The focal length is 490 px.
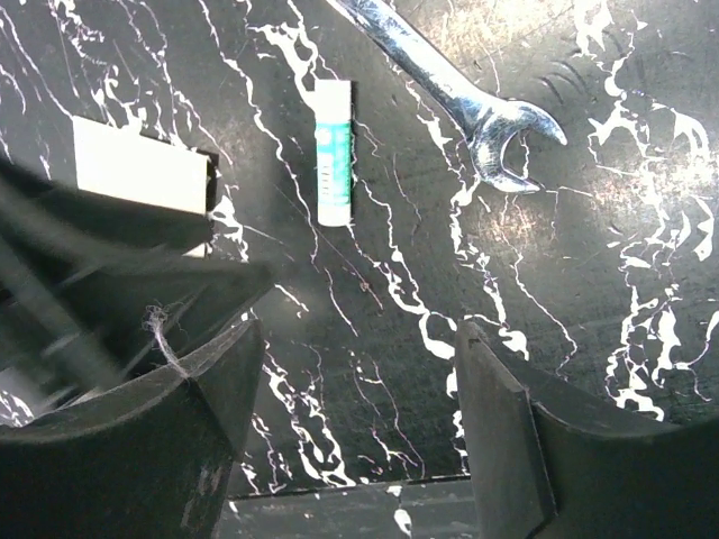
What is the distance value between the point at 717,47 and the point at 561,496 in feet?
0.808

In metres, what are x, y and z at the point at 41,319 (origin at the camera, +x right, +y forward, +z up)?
(-0.107, 0.167, -0.017)

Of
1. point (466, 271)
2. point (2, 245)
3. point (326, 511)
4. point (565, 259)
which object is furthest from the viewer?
point (326, 511)

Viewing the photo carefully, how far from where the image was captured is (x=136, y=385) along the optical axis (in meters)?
0.094

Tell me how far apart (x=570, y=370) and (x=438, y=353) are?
0.274 feet

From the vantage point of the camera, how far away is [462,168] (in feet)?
0.902

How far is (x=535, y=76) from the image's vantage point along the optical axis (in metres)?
0.246

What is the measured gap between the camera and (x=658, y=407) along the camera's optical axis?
0.949ft

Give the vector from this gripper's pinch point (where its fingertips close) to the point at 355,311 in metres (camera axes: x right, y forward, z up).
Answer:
(-0.001, 0.184, -0.010)

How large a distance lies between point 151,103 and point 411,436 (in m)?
0.293

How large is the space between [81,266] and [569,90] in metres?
0.233

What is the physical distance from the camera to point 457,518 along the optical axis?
37.4 centimetres

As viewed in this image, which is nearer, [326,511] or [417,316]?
[417,316]

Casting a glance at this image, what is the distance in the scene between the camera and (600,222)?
261 millimetres

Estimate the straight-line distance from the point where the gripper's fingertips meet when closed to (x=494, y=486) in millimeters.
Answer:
64

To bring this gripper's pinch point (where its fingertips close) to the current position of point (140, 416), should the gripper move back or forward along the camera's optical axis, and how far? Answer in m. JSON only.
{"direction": "back", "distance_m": 0.072}

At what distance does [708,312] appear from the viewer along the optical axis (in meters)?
0.260

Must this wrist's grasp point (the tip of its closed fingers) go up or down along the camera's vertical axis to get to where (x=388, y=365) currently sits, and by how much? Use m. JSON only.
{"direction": "down", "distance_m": 0.048}

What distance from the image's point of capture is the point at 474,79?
0.836ft

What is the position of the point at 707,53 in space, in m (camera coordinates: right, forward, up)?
(0.163, 0.219, 0.101)

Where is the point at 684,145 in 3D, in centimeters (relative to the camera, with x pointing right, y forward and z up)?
(16.3, 23.5, 6.2)

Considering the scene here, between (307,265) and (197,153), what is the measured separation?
0.339ft

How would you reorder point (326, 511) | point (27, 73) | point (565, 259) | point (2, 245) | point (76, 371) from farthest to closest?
point (326, 511) → point (27, 73) → point (565, 259) → point (76, 371) → point (2, 245)

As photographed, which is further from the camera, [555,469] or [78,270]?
[78,270]

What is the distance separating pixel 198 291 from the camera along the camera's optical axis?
20.6 centimetres

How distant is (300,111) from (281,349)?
0.172m

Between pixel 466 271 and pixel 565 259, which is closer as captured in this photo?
pixel 565 259
